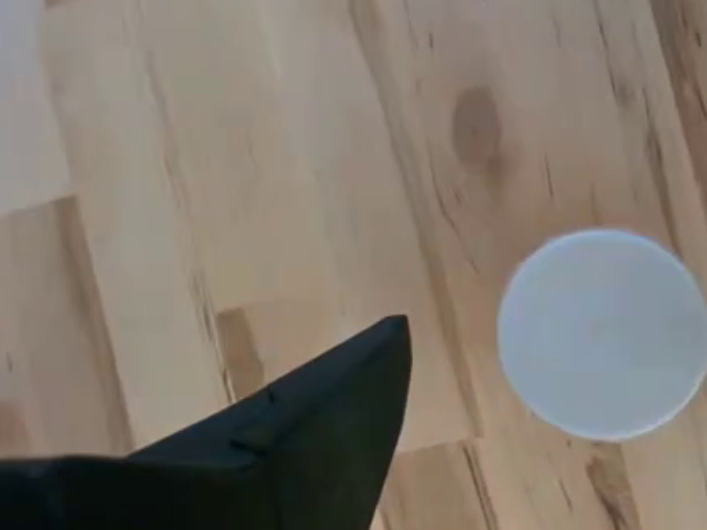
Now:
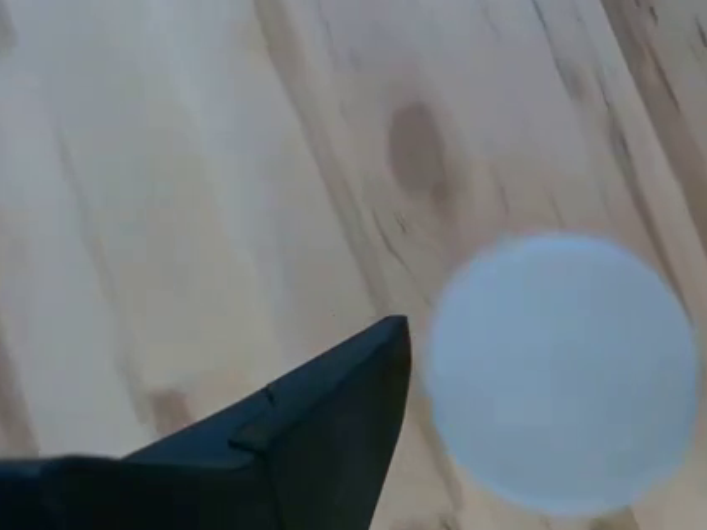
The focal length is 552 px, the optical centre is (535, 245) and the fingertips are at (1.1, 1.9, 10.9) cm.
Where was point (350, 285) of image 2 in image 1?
[407, 244]
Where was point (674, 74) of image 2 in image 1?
out of view
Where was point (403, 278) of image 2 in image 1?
[453, 242]
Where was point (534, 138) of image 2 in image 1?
[581, 134]
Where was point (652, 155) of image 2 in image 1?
[680, 162]
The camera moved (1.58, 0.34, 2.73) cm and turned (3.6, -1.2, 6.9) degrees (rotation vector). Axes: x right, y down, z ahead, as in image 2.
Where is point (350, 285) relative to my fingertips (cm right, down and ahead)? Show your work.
Match in image 1: (407, 244)
Lens distortion: small
Corrected for the turn = (407, 244) rotated by (-3.6, 1.2, -6.9) degrees = (422, 293)
Parallax in x = 422 - 350 = 72 px
Pixels from centre = 422 - 535 = -113 px
Depth = (focal length × move right - pixels from centre × move ahead) / parallax = (552 × 1.58 - (-113) × 2.73) / 72 = (872.16 - (-308.49)) / 72 = 1180.65 / 72 = 16.4 cm
Right of the camera = (x - centre x) × depth / focal length = (350 - 535) × 16.4 / 552 = -5.5 cm
Down from the camera = (y - centre y) × depth / focal length = (285 - 245) × 16.4 / 552 = 1.2 cm
From the fingertips = (right, down, depth) - fingertips = (-5.5, 1.2, 16.4) - (1.1, 1.9, 10.9) = (-6.6, -0.7, 5.5) cm
Between the fingers? no
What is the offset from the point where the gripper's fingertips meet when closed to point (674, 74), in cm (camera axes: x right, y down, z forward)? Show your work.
Match in image 1: out of view, so can't triangulate
Depth by eye ≈ 15.6 cm
Right of the camera = (x - centre x) × depth / focal length = (674 - 535) × 15.6 / 552 = 3.9 cm
Down from the camera = (y - centre y) × depth / focal length = (74 - 245) × 15.6 / 552 = -4.8 cm
From the fingertips = (right, down, depth) - fingertips = (3.9, -4.8, 15.6) - (1.1, 1.9, 10.9) = (2.8, -6.7, 4.7) cm
Between the fingers? no
